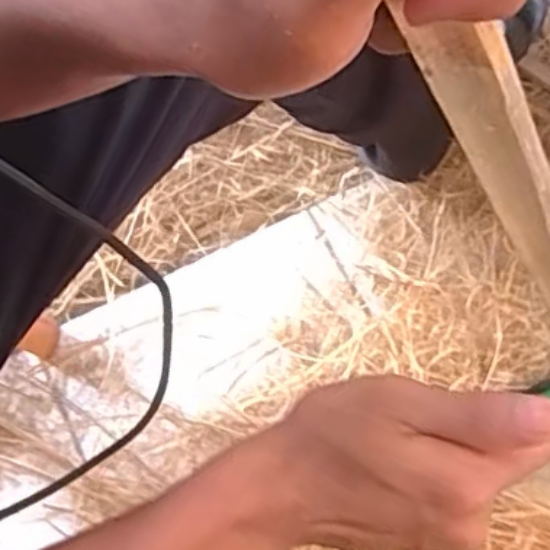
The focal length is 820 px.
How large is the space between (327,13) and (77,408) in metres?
0.661

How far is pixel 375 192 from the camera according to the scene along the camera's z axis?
0.860 metres

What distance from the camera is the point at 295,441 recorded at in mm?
330

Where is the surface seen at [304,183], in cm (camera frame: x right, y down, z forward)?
(3.0, -9.8, 86.5)

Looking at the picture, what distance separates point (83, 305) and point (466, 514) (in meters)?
0.558

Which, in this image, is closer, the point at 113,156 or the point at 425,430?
the point at 425,430

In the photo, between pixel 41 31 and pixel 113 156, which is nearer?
pixel 41 31

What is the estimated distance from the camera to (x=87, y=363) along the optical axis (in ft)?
2.579

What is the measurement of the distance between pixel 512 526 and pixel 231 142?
0.458 m

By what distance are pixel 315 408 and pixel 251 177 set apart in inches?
22.23

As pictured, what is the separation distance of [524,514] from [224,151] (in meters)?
0.452

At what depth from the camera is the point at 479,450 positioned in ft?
1.049

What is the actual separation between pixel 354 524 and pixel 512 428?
76mm

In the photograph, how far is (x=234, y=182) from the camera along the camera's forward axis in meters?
0.868

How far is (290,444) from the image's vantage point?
330 mm

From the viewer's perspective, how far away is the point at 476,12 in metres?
0.172

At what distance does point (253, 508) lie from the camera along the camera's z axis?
0.330 meters

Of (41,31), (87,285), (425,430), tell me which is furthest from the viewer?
(87,285)

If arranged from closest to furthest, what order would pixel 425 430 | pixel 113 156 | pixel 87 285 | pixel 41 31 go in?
pixel 41 31
pixel 425 430
pixel 113 156
pixel 87 285

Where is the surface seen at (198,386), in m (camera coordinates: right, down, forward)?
(-0.072, 0.102, 0.769)

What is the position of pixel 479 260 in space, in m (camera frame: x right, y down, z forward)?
(0.206, -0.016, 0.839)

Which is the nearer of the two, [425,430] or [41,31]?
[41,31]

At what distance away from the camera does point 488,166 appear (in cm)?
25.6
